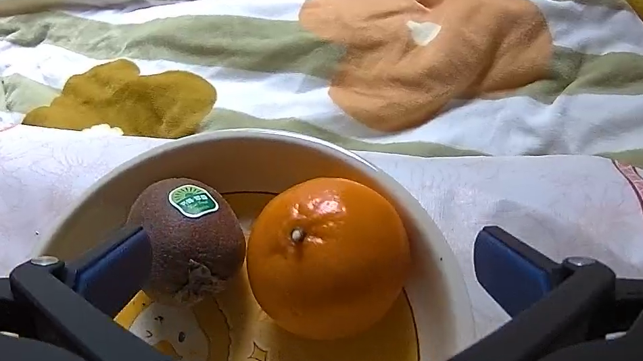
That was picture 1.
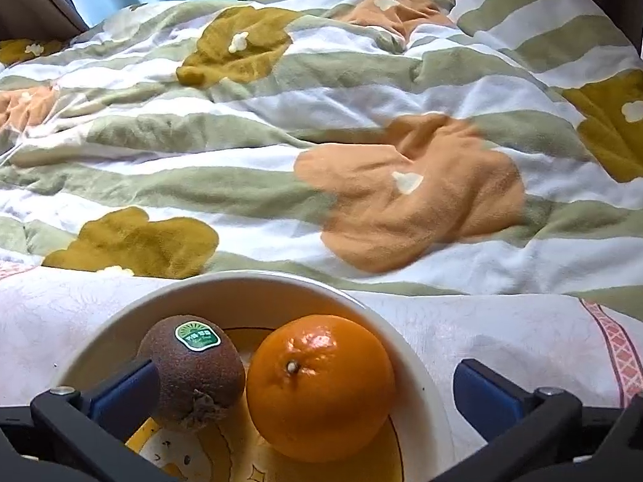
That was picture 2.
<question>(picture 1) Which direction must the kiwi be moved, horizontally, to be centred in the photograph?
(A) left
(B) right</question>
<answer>(B) right</answer>
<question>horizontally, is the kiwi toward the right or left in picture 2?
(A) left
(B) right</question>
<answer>(A) left</answer>
